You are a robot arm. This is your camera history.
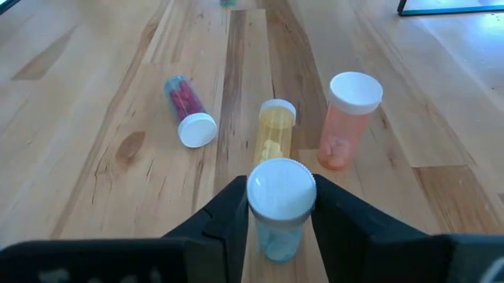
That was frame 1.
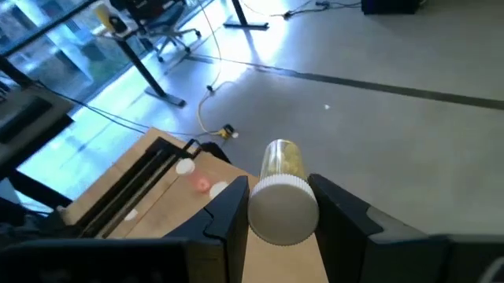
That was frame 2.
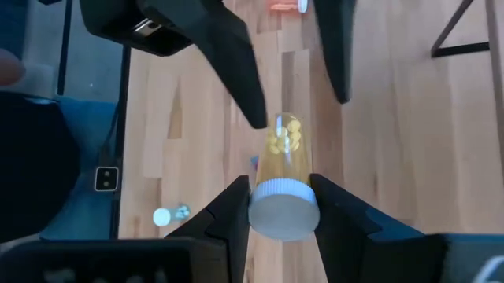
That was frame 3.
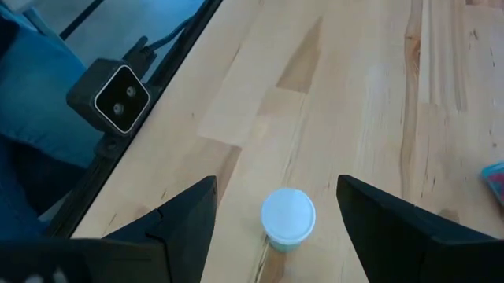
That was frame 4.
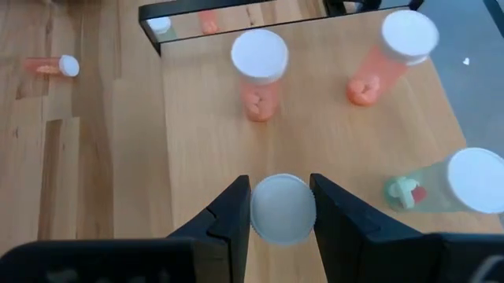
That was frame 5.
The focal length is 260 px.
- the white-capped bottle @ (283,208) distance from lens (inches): 3.6
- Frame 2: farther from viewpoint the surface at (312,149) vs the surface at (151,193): surface at (312,149)
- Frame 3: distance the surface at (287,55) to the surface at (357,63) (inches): 4.2
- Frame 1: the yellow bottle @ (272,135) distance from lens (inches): 7.2
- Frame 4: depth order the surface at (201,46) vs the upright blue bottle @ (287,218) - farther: surface at (201,46)
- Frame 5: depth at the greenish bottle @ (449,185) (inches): 4.0
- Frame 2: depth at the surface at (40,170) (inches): 100.5
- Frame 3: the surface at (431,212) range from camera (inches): 12.4
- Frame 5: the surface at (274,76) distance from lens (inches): 4.6
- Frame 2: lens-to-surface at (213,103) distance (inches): 89.1
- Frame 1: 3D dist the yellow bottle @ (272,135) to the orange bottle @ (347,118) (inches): 2.4
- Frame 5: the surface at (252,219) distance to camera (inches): 3.7
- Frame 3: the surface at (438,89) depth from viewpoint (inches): 12.9
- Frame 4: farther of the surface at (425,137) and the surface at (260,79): surface at (260,79)
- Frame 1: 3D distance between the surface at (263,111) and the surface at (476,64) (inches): 8.5
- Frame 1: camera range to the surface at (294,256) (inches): 5.4
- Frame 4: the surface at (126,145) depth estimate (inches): 8.5
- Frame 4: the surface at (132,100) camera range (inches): 8.2
